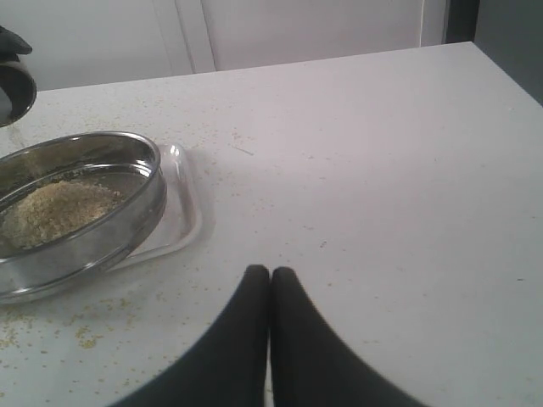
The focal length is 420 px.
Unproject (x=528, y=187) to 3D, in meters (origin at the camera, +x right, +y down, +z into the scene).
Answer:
(0.231, 0.001, 0.378)

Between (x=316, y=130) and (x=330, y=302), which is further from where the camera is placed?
(x=316, y=130)

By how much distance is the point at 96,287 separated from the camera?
351mm

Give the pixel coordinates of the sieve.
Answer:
(102, 213)

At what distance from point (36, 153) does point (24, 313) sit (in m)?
0.168

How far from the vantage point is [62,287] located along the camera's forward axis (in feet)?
1.089

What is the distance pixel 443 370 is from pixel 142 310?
21.7cm

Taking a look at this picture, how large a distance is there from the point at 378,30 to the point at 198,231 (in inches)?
32.41

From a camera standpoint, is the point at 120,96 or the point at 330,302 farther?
the point at 120,96

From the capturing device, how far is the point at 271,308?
0.306 feet

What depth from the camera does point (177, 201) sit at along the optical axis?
427 millimetres

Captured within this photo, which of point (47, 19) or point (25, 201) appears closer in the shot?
point (25, 201)

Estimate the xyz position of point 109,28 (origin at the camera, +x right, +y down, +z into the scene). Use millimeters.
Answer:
(-374, -369, 981)

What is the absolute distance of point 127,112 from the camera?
0.623 metres

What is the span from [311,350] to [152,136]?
50.9cm

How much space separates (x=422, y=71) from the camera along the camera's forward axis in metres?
0.595

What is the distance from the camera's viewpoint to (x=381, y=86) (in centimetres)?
57.4

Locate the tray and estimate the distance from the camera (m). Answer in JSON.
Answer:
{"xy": [182, 213], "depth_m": 0.410}

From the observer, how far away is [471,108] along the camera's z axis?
19.57 inches
